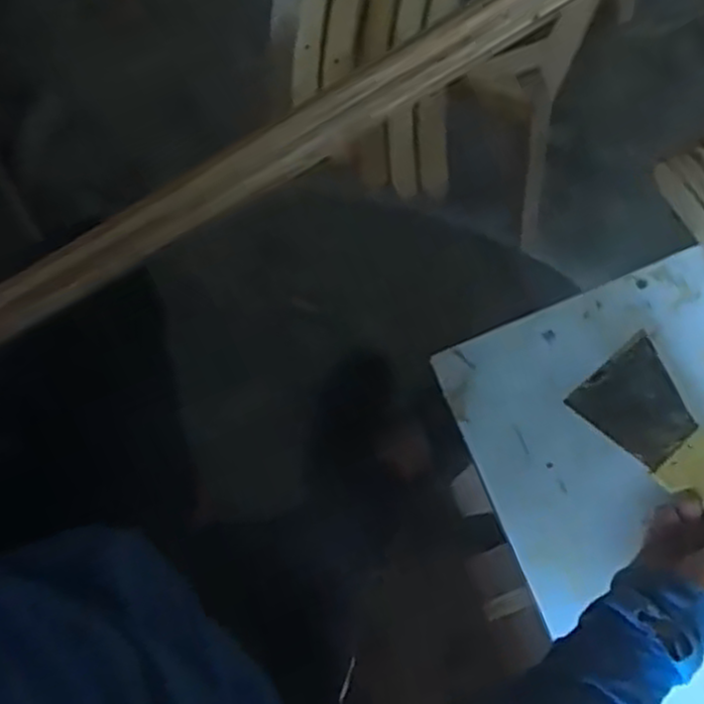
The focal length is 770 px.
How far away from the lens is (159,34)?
1814mm

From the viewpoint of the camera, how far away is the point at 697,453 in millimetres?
576

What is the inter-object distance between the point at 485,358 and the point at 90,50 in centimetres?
149.8

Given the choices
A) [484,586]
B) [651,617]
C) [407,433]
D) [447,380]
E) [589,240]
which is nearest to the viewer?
[651,617]

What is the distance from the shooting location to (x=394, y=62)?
1.187 ft

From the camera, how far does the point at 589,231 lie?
145.2 centimetres

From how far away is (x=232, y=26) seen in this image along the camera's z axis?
1859mm

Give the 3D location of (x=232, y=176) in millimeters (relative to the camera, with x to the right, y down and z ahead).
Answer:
(-57, -85, 375)

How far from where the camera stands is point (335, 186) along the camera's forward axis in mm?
1494

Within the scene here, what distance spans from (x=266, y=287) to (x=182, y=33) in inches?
28.56

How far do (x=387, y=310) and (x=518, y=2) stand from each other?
1.169 meters

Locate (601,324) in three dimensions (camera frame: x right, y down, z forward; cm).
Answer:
(21.3, -2.4, 64.5)

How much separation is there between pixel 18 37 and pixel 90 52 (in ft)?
0.476

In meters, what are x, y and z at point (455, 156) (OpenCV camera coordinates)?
(0.210, -0.397, 1.556)

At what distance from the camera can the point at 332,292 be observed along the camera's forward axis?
5.027 feet

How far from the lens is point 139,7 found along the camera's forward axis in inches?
70.93

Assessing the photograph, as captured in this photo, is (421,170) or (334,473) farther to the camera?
(334,473)

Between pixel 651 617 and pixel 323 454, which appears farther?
pixel 323 454

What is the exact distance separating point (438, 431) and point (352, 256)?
17.51 inches

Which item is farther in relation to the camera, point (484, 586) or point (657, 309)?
point (484, 586)

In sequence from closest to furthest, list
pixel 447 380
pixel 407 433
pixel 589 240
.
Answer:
pixel 447 380 < pixel 407 433 < pixel 589 240

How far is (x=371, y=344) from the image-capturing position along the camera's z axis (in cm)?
152.1

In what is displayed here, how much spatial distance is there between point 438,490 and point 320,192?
0.631 m
